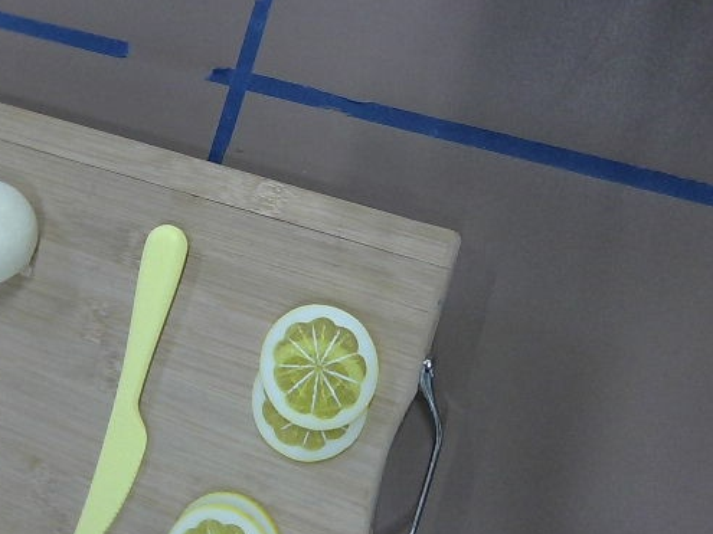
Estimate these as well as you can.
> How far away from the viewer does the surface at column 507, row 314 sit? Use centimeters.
32.7
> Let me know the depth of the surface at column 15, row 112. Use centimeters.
37.6
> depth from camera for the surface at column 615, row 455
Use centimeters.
31.4
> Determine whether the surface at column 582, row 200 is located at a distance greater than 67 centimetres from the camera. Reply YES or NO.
NO.
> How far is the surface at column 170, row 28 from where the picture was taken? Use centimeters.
37.3
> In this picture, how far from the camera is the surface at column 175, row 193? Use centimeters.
35.1
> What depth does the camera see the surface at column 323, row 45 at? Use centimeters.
35.3
